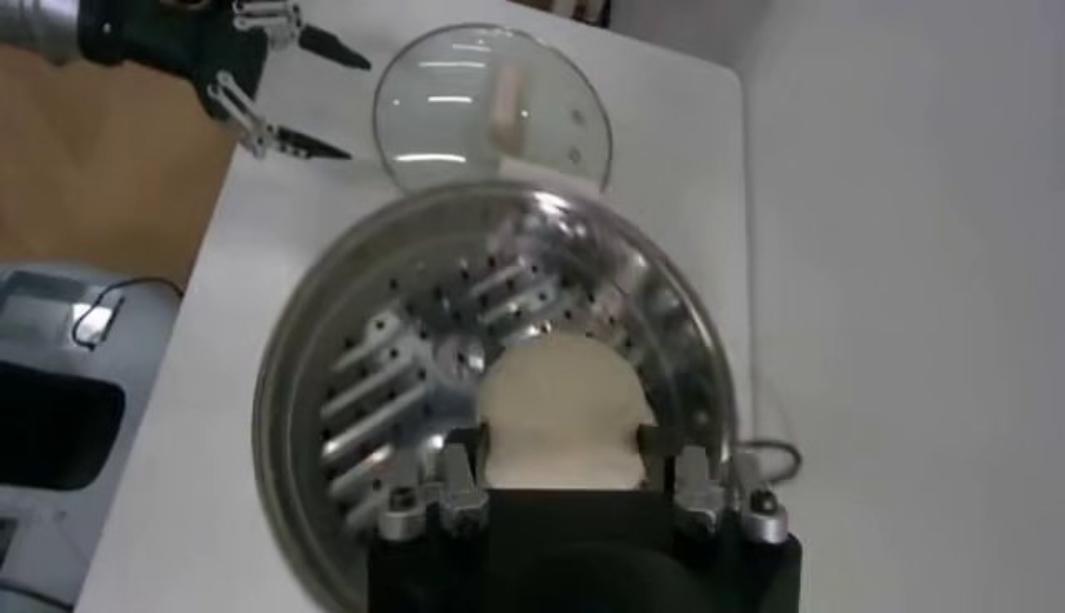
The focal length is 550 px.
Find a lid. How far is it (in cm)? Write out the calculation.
Position in the image: (456, 70)
Opposite edges: (374, 109), (600, 103)
Span in the image = sqrt((600 - 374)^2 + (109 - 103)^2) = 226 px
Physical span ≈ 27.1 cm
Distance from the camera = focal length * physical span / span in the image = 550 * 27.1 / 226 = 66.0 cm
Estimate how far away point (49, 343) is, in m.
0.92
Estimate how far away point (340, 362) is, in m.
0.37
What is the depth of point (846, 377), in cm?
49.4
